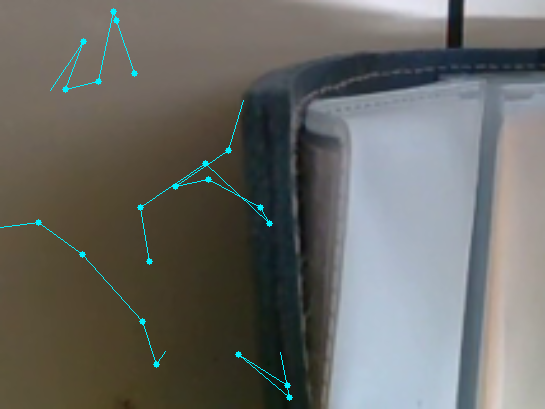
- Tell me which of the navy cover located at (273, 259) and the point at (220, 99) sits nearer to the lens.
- The navy cover located at (273, 259)
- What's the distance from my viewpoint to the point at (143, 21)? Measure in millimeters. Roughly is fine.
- 93 millimetres
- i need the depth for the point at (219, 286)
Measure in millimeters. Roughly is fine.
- 108 millimetres
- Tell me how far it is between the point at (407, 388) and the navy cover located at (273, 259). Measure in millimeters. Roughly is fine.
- 45 millimetres
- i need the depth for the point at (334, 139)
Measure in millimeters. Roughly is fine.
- 90 millimetres
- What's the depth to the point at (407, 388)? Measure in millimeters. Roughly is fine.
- 110 millimetres
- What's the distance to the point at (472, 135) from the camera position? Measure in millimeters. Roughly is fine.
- 110 millimetres
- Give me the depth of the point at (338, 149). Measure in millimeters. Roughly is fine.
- 90 millimetres
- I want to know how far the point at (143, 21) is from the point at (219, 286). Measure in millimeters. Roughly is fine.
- 35 millimetres
